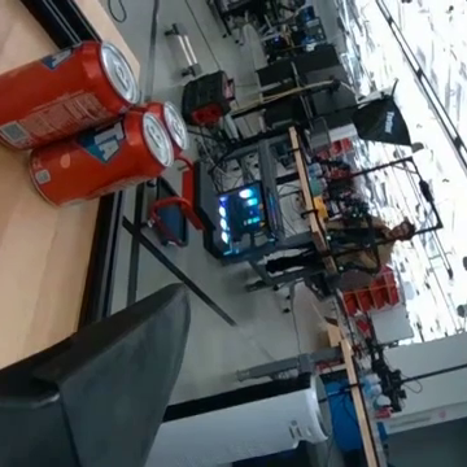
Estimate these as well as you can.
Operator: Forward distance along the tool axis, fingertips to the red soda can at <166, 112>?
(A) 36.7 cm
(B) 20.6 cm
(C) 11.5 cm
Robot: A
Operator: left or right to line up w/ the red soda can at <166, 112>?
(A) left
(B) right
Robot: A
